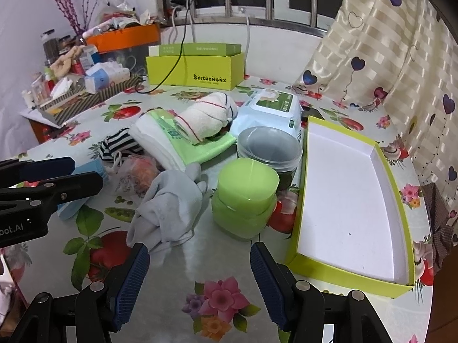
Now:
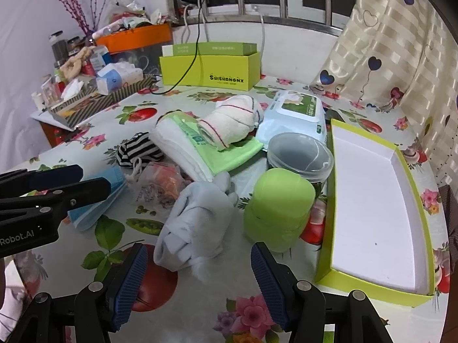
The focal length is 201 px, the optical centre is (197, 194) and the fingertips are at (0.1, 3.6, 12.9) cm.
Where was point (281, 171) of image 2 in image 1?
[248, 161]
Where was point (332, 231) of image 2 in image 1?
[300, 220]
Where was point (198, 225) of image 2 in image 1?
[165, 208]
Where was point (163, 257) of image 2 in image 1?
[134, 240]
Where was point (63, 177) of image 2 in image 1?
[54, 169]
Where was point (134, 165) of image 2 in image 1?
[115, 159]
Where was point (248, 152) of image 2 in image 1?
[220, 146]
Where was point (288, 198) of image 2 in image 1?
[253, 187]
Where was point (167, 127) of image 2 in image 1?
[146, 122]
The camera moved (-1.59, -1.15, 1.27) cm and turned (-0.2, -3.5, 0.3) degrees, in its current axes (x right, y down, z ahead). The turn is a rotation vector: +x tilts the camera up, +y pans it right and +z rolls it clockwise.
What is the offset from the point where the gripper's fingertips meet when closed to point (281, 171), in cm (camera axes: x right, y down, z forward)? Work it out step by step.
Match in image 1: (248, 161)
Lens distortion: too large to triangulate
Estimated depth ≈ 15.6 cm
Right of the camera ≈ 7.0 cm
Down from the camera ≈ -1.9 cm
Offset = (right, down, depth) - fingertips = (7.0, -1.9, 15.6) - (0.1, 3.6, 12.9) = (6.9, -5.5, 2.7) cm
Between the fingers? no
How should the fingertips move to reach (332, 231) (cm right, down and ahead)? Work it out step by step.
Match in image 1: (300, 220)
Lens distortion: too large to triangulate
Estimated depth ≈ 14.4 cm
Right of the camera ≈ 11.7 cm
Down from the camera ≈ 3.3 cm
Offset = (right, down, depth) - fingertips = (11.7, 3.3, 14.4) - (0.1, 3.6, 12.9) = (11.6, -0.3, 1.5) cm
Between the fingers? no
